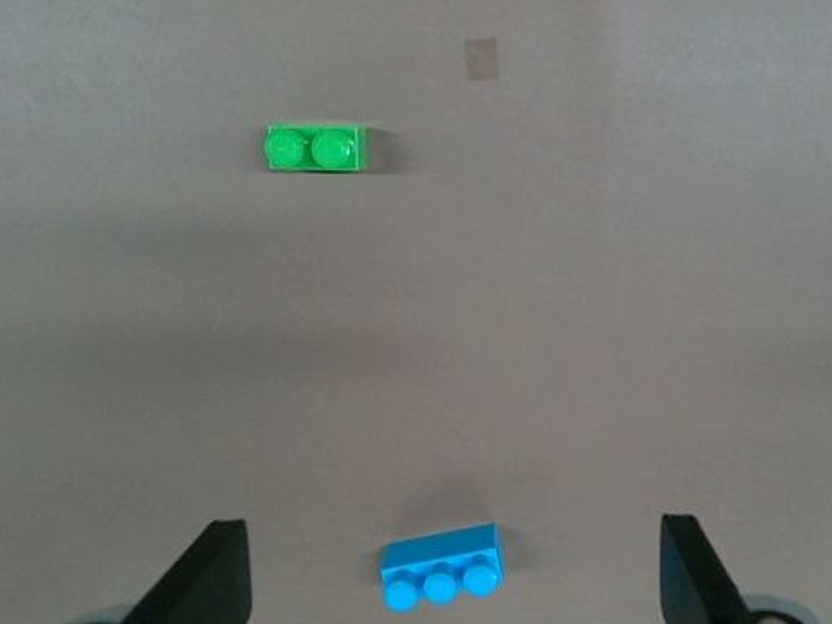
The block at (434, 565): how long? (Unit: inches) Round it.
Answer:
4
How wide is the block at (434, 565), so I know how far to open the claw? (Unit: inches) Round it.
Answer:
2
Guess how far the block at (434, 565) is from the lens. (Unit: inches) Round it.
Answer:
22
